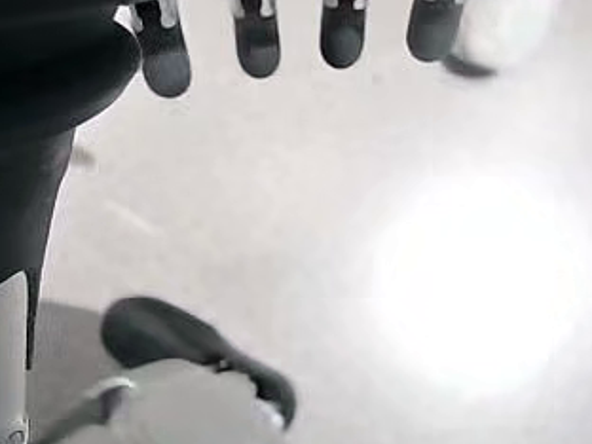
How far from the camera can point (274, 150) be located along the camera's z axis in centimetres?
52.9

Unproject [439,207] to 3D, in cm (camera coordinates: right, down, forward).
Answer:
(13.1, -1.2, 53.3)

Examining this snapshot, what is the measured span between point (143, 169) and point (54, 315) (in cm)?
14.8

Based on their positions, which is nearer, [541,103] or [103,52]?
[103,52]

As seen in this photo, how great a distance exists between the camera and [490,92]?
53.1cm

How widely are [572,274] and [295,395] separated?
0.892 ft

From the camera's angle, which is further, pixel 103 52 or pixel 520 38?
pixel 520 38

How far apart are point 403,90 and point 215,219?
210 millimetres

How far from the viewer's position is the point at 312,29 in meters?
0.525

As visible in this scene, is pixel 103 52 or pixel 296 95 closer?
pixel 103 52

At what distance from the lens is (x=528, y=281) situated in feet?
1.760

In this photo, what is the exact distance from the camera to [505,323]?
537 millimetres

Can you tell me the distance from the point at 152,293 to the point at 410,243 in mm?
235

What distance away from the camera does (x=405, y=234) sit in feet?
1.751

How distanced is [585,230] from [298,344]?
0.281 metres

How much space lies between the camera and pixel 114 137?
20.75 inches

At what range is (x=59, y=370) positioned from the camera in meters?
0.533

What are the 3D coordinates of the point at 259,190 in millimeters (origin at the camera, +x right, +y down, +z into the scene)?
(-33, -27, 530)

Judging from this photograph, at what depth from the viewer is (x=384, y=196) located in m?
0.532

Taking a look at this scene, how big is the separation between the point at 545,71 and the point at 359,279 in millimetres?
262

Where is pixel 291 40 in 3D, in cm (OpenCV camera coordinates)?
(-0.4, -16.6, 52.5)
